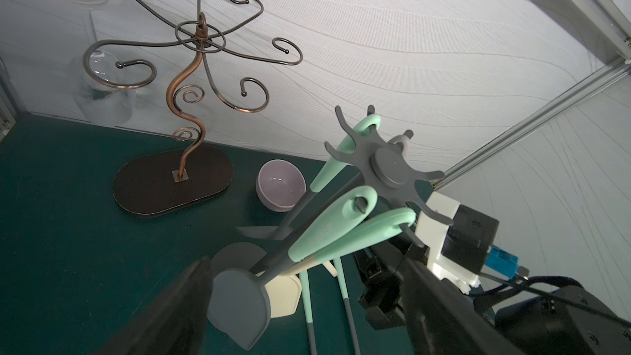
Camera view: the mint-green handle at <341, 216> left or right of the gripper? Answer: right
how far in front of the tool tip is the mint-green handle at <341, 216>, along the approach Answer: 2.8 inches
